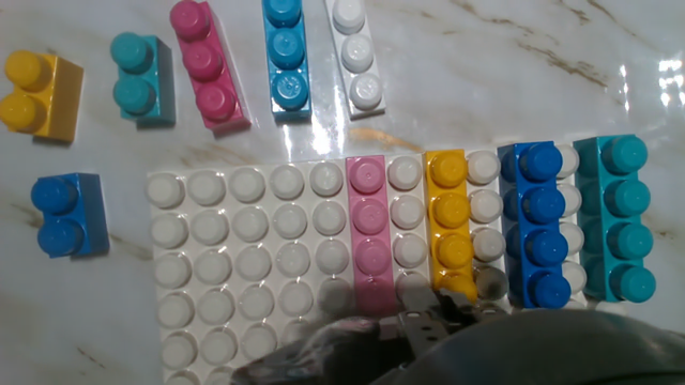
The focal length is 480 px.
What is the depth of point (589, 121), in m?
0.434
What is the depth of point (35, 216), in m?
0.408
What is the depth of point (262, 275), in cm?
38.6
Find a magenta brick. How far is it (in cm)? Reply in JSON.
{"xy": [371, 257], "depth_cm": 38.5}
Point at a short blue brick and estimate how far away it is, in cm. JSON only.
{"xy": [65, 194], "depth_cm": 36.1}
